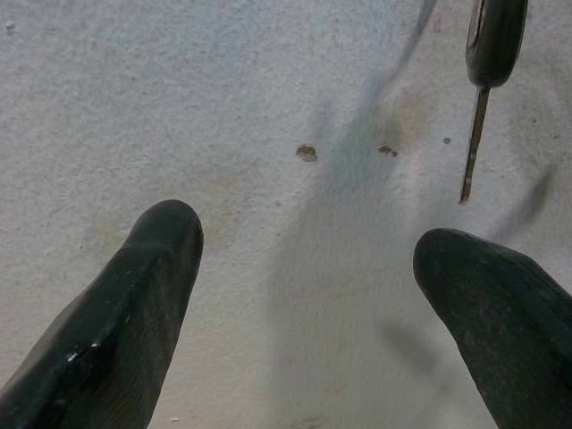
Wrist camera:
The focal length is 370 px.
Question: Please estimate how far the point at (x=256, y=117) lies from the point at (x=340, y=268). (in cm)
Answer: ~9.1 centimetres

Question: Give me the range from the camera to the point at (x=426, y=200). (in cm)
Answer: ~17.6 centimetres

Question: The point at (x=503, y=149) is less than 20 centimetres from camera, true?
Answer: yes

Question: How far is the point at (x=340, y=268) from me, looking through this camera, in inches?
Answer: ~7.5 inches

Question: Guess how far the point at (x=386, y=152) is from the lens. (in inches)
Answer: ~6.3 inches

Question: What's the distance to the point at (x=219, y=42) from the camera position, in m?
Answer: ~0.129 metres

